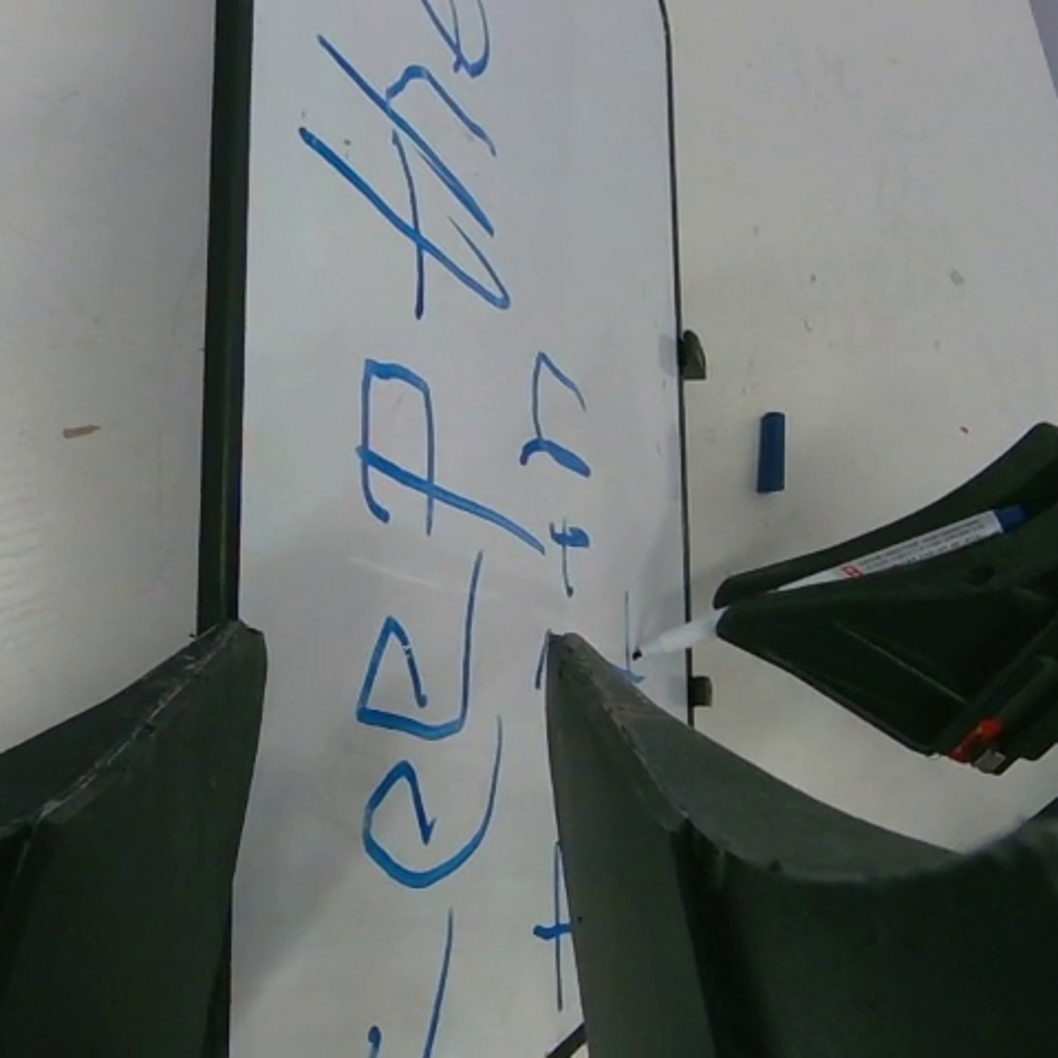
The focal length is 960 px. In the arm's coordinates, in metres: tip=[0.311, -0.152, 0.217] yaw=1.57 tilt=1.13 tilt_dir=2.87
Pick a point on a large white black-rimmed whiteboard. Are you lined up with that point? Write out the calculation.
Large white black-rimmed whiteboard: at (459, 318)
Going straight down, the gripper lands at: (316, 657)
Offset right in the image ≈ 0.047 m
Offset up in the image ≈ 0.087 m
Image right, in the arm's axes = (cos(yaw), sin(yaw)) = (cos(1.57), sin(1.57)) = (0.001, 1.000)
Image up, in the arm's axes = (-sin(yaw), cos(yaw)) = (-1.000, 0.001)
Move = offset right · image right + offset up · image up = 0.047 · (0.001, 1.000) + 0.087 · (-1.000, 0.001) = (-0.087, 0.047) m
Target = tip + move = (0.311, -0.152) + (-0.087, 0.047) = (0.224, -0.105) m
Length of the move = √((-0.087)² + 0.047²) = 0.099 m
Lined up (within 0.02 m)? 0.099 ≥ 0.02, so no
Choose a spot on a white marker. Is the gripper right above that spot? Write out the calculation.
White marker: at (970, 530)
Going straight down, the gripper lands at: (316, 657)
Offset right in the image ≈ 0.224 m
Offset up in the image ≈ 0.047 m
Image right, in the arm's axes = (cos(yaw), sin(yaw)) = (cos(1.57), sin(1.57)) = (0.001, 1.000)
Image up, in the arm's axes = (-sin(yaw), cos(yaw)) = (-1.000, 0.001)
Move = offset right · image right + offset up · image up = 0.224 · (0.001, 1.000) + 0.047 · (-1.000, 0.001) = (-0.047, 0.224) m
Target = tip + move = (0.311, -0.152) + (-0.047, 0.224) = (0.264, 0.072) m
Length of the move = √((-0.047)² + 0.224²) = 0.229 m
Lined up (within 0.02 m)? 0.229 ≥ 0.02, so no
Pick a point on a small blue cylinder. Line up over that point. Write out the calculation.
Small blue cylinder: at (770, 463)
Going straight down, the gripper lands at: (316, 657)
Offset right in the image ≈ 0.303 m
Offset up in the image ≈ 0.111 m
Image right, in the arm's axes = (cos(yaw), sin(yaw)) = (cos(1.57), sin(1.57)) = (0.001, 1.000)
Image up, in the arm's axes = (-sin(yaw), cos(yaw)) = (-1.000, 0.001)
Move = offset right · image right + offset up · image up = 0.303 · (0.001, 1.000) + 0.111 · (-1.000, 0.001) = (-0.111, 0.303) m
Target = tip + move = (0.311, -0.152) + (-0.111, 0.303) = (0.200, 0.151) m
Length of the move = √((-0.111)² + 0.303²) = 0.323 m
Lined up before the move (within 0.02 m)? 0.323 ≥ 0.02, so no
